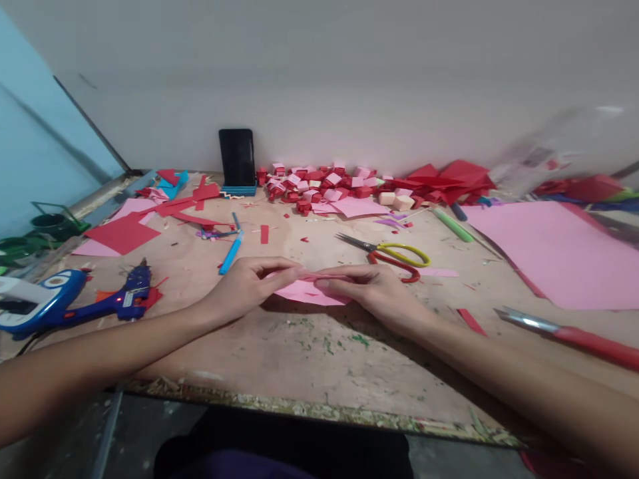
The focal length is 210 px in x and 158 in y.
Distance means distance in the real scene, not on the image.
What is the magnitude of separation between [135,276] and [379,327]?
1.172 feet

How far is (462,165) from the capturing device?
0.569 m

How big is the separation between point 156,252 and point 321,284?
0.305 meters

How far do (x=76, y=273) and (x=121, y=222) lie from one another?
0.569ft

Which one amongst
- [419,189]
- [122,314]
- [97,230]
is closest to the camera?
[122,314]

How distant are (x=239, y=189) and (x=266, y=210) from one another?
117 mm

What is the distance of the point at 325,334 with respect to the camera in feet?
0.918

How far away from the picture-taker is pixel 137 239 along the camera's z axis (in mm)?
346

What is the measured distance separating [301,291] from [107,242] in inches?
15.49

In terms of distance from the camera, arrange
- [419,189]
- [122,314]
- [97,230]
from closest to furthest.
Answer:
[122,314] < [97,230] < [419,189]

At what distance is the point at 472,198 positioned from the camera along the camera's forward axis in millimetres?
587

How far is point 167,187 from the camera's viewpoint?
47.4cm

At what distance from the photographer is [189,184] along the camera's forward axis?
1.647 feet

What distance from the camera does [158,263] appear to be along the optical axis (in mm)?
312

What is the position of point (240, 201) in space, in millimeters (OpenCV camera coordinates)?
(-189, -120, 472)

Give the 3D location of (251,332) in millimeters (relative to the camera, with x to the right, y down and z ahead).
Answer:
(-90, 161, 264)

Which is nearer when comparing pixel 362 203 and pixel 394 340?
pixel 394 340

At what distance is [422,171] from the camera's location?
0.573m

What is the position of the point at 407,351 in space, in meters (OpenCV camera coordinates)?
(0.101, 0.177, 0.283)

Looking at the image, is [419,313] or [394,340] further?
[394,340]

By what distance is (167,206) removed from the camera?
42.3 cm

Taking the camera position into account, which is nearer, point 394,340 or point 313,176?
point 394,340

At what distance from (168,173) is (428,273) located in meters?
0.655
